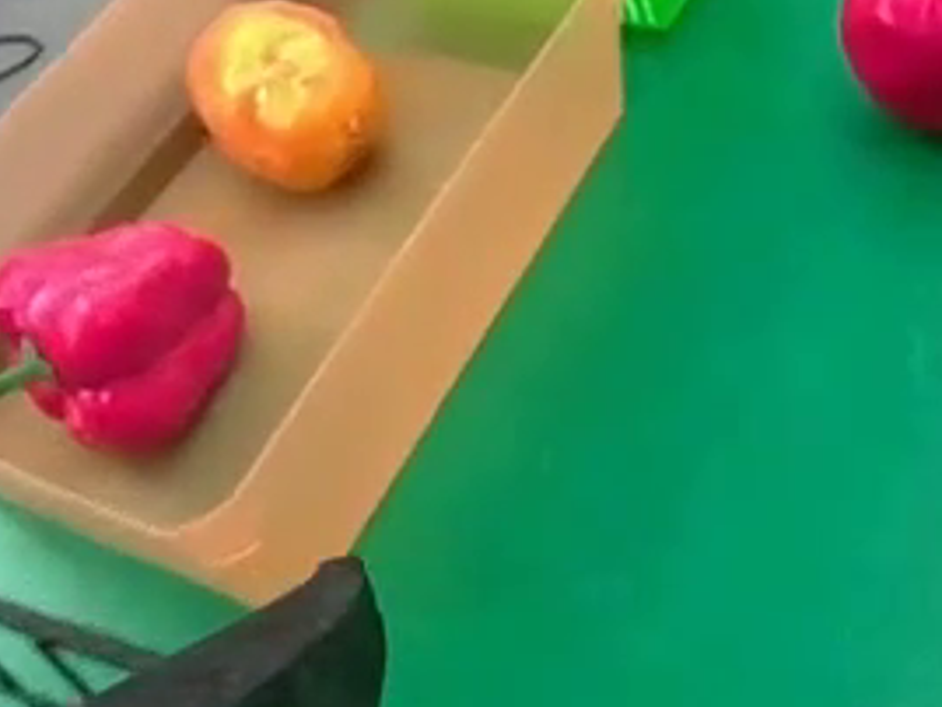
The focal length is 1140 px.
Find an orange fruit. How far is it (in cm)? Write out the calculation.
Pixel: (285, 89)
Opposite edges: (221, 12), (350, 173)
Span in the image = √((350 - 221)² + (173 - 12)²) = 206 px
Real span ≈ 7.5 cm
Distance from the camera = focal length × real span / span in the image = 1140 × 7.5 / 206 = 41.5 cm
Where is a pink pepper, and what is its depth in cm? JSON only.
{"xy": [110, 330], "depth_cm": 34.4}
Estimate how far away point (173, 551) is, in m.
0.295
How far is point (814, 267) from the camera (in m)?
0.378
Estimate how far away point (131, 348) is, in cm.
35.0
